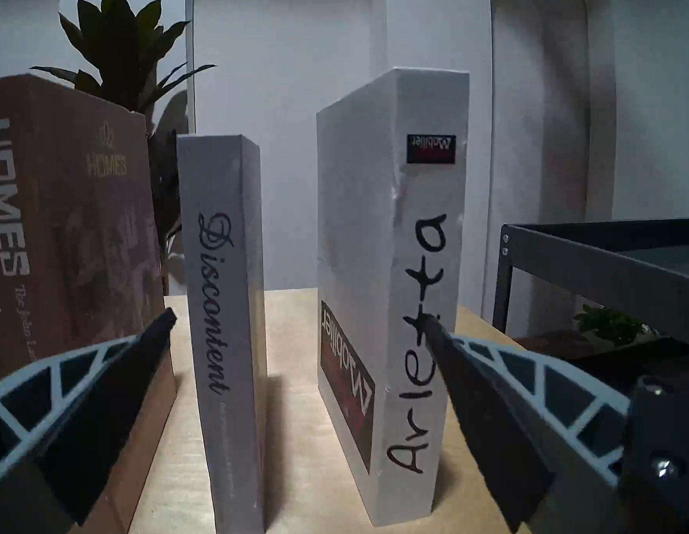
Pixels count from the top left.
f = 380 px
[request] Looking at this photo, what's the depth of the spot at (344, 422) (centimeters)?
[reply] 30.0 cm
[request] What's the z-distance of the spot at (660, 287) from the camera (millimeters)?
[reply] 342 mm
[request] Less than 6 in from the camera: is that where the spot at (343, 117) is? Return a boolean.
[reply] false
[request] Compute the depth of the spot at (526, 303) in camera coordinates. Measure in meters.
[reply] 2.098 m
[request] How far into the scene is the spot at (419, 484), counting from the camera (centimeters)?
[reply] 23.7 cm
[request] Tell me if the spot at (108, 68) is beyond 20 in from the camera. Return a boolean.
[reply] true
